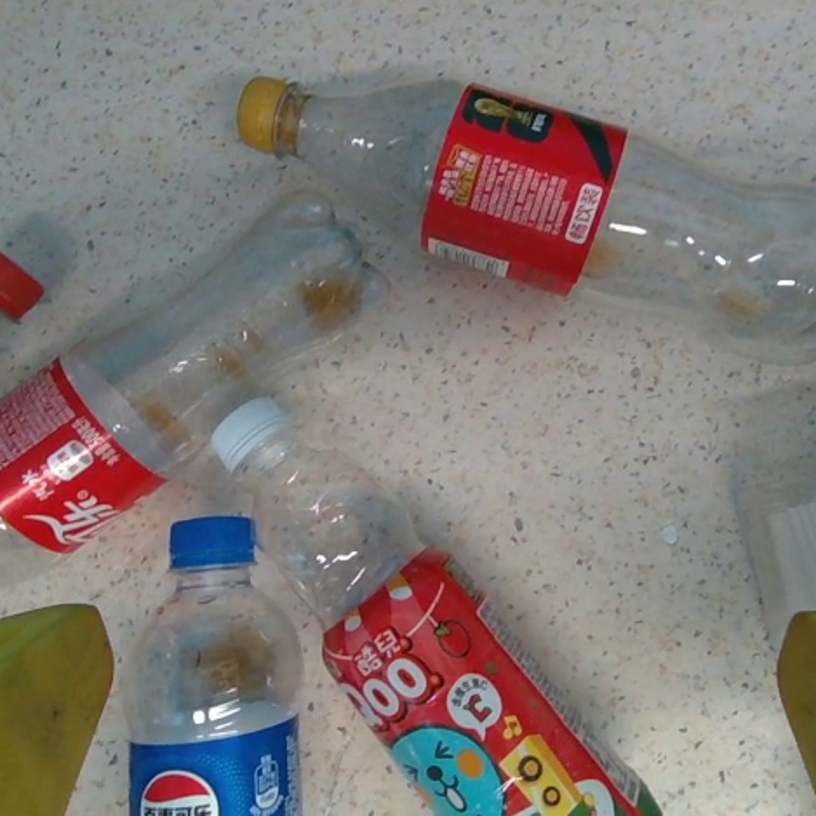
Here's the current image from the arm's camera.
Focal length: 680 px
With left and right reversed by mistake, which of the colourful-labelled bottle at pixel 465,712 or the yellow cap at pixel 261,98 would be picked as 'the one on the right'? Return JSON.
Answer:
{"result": "the yellow cap"}
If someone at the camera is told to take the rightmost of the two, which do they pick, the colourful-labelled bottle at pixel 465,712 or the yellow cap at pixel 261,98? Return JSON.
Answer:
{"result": "the colourful-labelled bottle"}
